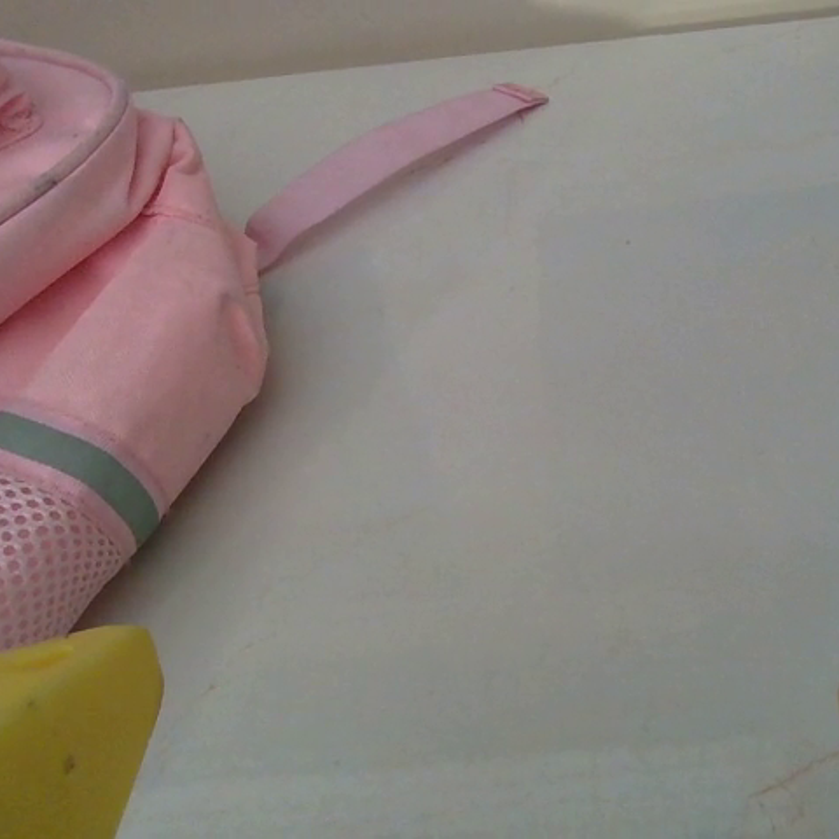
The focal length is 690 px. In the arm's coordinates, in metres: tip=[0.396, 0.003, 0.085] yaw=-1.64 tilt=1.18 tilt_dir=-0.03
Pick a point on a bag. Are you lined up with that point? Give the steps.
Bag: at (102, 348)
Spot straight below the gripper: (524, 790)
Error right in the picture: about -0.109 m
Error up in the picture: about 0.097 m
Picture right, in the arm's axes = (cos(yaw), sin(yaw)) = (cos(-1.64), sin(-1.64)) = (-0.069, -0.998)
Picture up, in the arm's axes = (-sin(yaw), cos(yaw)) = (0.998, -0.069)
Move = error right * picture right + error up * picture up = -0.109 * (-0.069, -0.998) + 0.097 * (0.998, -0.069) = (0.104, 0.102) m
New position = tip + move = (0.396, 0.003) + (0.104, 0.102) = (0.500, 0.105) m
Length of the move = sqrt(0.104^2 + 0.102^2) = 0.146 m
Lined up (within 0.02 m)? 0.146 >= 0.02, so no
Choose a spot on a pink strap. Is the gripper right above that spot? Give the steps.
Pink strap: at (378, 156)
Spot straight below the gripper: (524, 790)
Error right in the picture: about -0.062 m
Error up in the picture: about 0.264 m
Picture right, in the arm's axes = (cos(yaw), sin(yaw)) = (cos(-1.64), sin(-1.64)) = (-0.069, -0.998)
Picture up, in the arm's axes = (-sin(yaw), cos(yaw)) = (0.998, -0.069)
Move = error right * picture right + error up * picture up = -0.062 * (-0.069, -0.998) + 0.264 * (0.998, -0.069) = (0.268, 0.044) m
New position = tip + move = (0.396, 0.003) + (0.268, 0.044) = (0.664, 0.047) m
Length of the move = sqrt(0.268^2 + 0.044^2) = 0.272 m
Lined up (within 0.02 m)? 0.272 >= 0.02, so no
